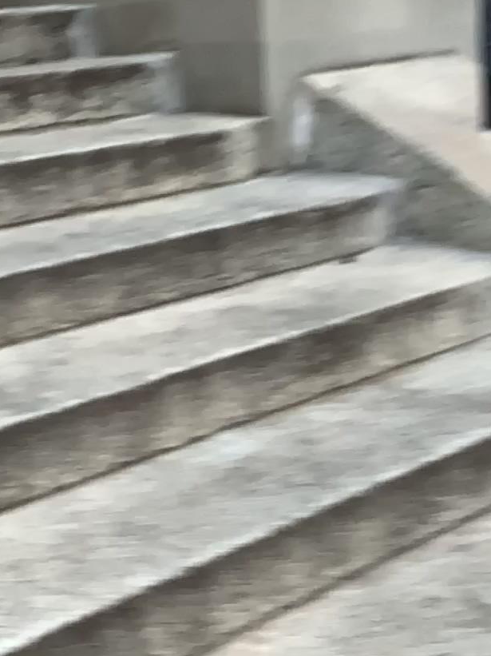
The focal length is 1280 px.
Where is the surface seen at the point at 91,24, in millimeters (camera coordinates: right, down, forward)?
(-400, -788, 3281)

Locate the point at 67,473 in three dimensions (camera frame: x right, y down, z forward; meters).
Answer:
(-0.27, 0.22, 1.91)

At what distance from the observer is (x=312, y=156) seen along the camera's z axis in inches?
117

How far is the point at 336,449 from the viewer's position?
6.87 ft

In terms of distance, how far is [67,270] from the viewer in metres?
2.43

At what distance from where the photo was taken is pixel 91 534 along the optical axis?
1805 mm

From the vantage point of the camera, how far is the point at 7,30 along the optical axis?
10.2ft

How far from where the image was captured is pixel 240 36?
2986 mm

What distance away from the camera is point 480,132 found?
300 centimetres

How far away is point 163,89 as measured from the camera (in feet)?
10.2

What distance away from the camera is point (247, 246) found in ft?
8.57
